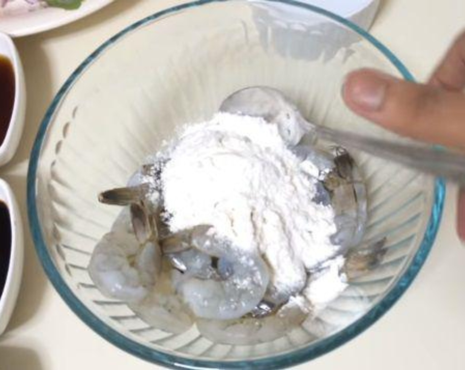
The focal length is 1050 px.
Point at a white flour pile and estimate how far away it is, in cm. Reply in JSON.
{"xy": [250, 197], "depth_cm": 40.3}
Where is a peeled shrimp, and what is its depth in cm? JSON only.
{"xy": [254, 326], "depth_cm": 39.2}
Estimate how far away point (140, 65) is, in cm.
45.4
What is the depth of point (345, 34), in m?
0.436
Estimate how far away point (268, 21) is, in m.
0.449
